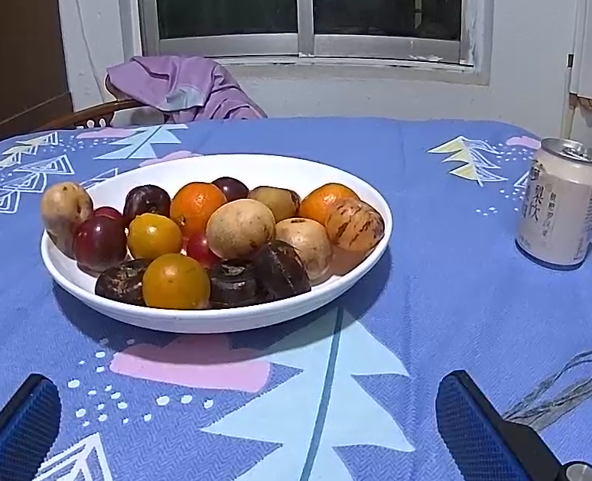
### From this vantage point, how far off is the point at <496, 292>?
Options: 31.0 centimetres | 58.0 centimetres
31.0 centimetres

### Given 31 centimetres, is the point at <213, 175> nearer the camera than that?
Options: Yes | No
No

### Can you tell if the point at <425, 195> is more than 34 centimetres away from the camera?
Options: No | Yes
Yes

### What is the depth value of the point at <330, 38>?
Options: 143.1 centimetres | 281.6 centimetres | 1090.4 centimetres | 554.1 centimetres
143.1 centimetres

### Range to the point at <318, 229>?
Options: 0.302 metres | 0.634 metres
0.302 metres

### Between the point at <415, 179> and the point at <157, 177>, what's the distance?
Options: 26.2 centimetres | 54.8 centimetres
26.2 centimetres

